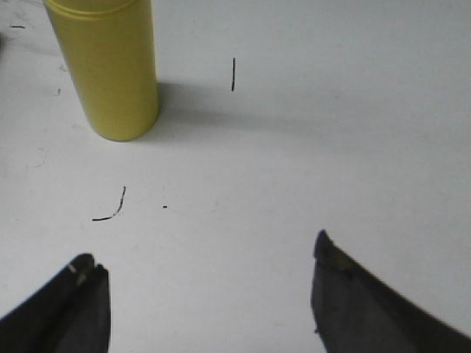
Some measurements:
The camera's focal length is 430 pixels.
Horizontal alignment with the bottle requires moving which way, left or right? left
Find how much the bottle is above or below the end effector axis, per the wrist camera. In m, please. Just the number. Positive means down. -0.070
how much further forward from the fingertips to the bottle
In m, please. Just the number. 0.145
